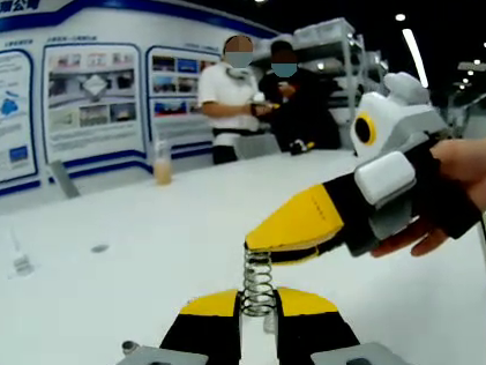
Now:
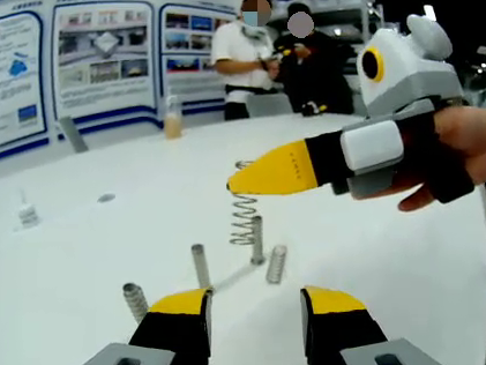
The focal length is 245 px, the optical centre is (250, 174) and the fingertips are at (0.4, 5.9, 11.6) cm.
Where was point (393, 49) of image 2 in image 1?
[379, 109]
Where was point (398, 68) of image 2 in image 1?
[387, 123]
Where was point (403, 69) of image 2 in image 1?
[391, 121]
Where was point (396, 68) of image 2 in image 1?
[385, 124]
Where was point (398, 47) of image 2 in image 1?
[384, 106]
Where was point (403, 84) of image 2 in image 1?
[395, 132]
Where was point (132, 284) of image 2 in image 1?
[130, 342]
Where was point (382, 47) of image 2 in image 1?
[371, 113]
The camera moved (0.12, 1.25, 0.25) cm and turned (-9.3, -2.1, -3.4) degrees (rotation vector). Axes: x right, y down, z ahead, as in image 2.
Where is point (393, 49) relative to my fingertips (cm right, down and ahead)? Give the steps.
Match in image 1: (379, 109)
Lens distortion: too large to triangulate
Estimated depth: about 12.9 cm
Right of the camera: about 9.6 cm
Down from the camera: about -8.4 cm
From the fingertips = (right, down, depth) - fingertips = (9.6, -8.4, 12.9) - (0.4, 5.9, 11.6) = (9.2, -14.3, 1.3) cm
Is that point where the fingertips would close? no
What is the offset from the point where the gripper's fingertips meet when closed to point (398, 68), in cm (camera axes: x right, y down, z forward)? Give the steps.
Match in image 1: (387, 123)
Lens distortion: too large to triangulate
Estimated depth: about 12.9 cm
Right of the camera: about 9.7 cm
Down from the camera: about -7.0 cm
From the fingertips = (right, down, depth) - fingertips = (9.7, -7.0, 12.9) - (0.4, 5.9, 11.6) = (9.3, -12.9, 1.3) cm
Is that point where the fingertips would close? no
